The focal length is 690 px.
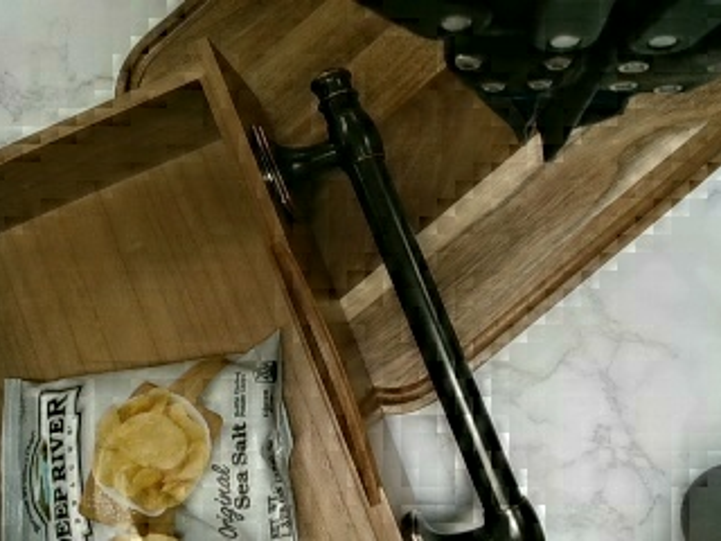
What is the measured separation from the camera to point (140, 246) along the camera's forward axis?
1.480 feet

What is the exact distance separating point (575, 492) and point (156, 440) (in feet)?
0.838

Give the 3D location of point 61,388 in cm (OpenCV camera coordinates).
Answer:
(-17.5, 7.0, 42.3)

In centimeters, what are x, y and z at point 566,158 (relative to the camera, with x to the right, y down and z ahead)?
(13.2, -7.1, 43.7)

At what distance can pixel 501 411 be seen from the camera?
44.6cm

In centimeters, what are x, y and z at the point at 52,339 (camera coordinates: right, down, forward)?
(-19.3, 4.3, 45.3)

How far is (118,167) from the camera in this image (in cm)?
43.6

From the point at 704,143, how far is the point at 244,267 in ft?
0.986

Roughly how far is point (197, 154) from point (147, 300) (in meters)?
0.098

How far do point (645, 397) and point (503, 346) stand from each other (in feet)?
0.313

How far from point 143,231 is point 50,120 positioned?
122mm

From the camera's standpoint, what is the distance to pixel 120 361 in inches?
17.51

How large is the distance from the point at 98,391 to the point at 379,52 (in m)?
0.272

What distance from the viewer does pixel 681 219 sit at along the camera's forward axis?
1.437 feet

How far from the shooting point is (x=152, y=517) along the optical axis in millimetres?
391

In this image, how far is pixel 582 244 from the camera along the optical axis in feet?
1.422

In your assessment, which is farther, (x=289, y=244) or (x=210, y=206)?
(x=210, y=206)

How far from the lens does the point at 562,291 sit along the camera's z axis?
433mm

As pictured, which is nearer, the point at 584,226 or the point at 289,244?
the point at 289,244

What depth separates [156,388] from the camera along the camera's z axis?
1.326 feet

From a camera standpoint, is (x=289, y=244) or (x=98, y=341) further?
(x=98, y=341)
